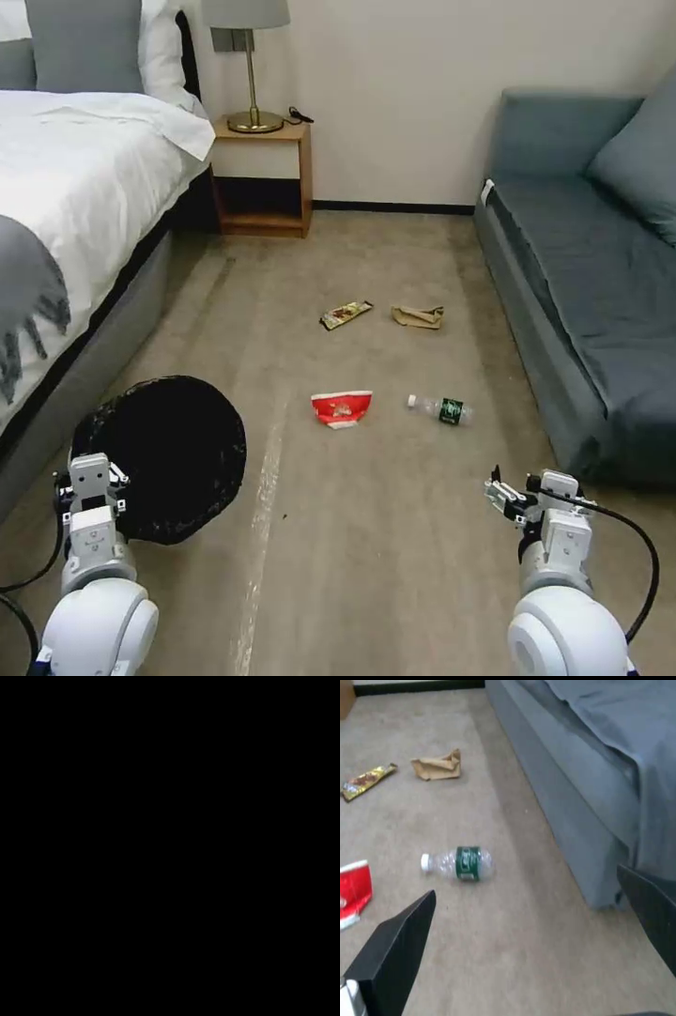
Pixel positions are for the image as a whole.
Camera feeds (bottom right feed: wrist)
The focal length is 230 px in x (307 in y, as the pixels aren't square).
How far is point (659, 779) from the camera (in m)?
0.305
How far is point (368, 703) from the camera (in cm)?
133.3
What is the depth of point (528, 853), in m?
0.633
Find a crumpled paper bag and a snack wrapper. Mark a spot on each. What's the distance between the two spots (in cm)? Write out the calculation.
Crumpled paper bag: at (438, 765), depth ≈ 83.0 cm
Snack wrapper: at (366, 780), depth ≈ 81.5 cm
Difference across the image ≈ 25.7 cm
Depth difference = 83.0 - 81.5 = 1.5 cm
Straight-line distance = √(difference across the image² + depth difference²) = √(25.7² + 1.5²) = 25.7 cm
